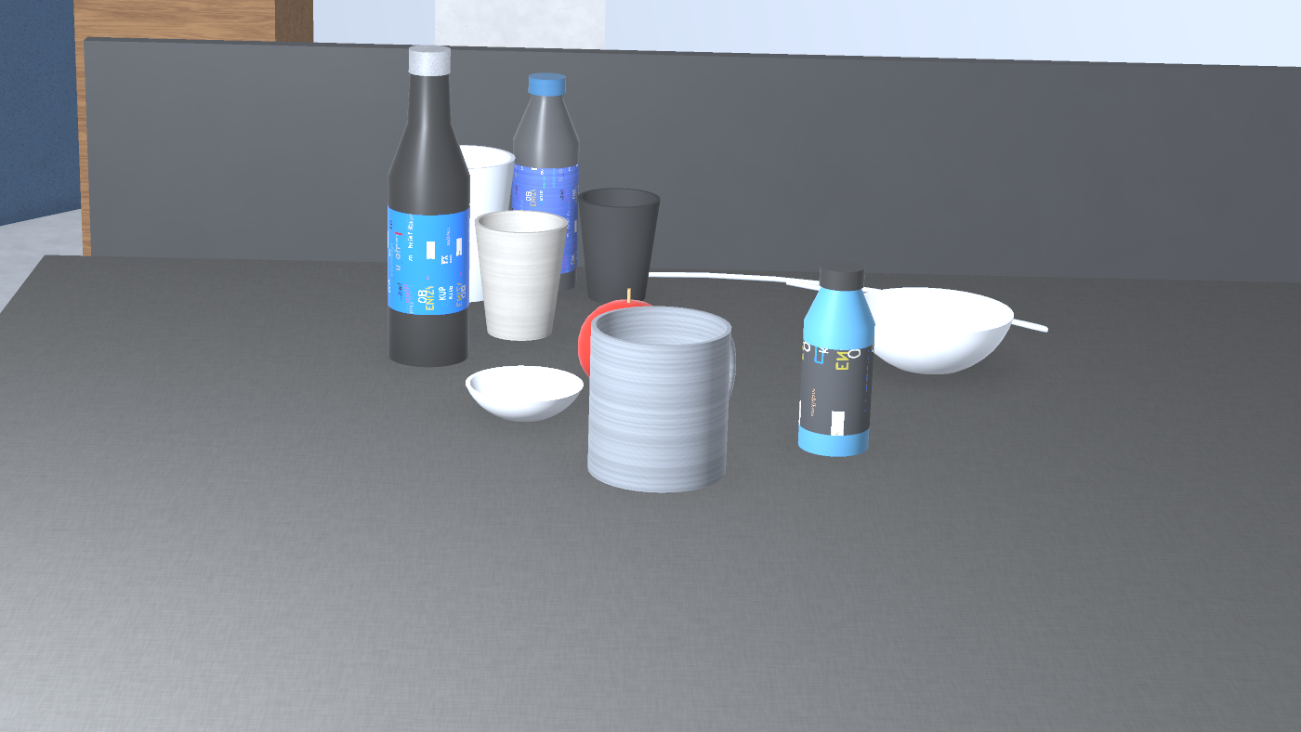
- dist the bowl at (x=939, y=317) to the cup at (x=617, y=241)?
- 0.26 m
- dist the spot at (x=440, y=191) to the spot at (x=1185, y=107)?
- 0.87 m
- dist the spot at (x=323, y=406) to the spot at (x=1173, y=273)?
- 0.99 m
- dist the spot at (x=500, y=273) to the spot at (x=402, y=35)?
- 3.86 m
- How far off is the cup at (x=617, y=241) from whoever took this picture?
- 2.07 m
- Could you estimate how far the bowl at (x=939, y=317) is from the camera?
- 2.00 m
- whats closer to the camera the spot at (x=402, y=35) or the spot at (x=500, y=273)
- the spot at (x=500, y=273)
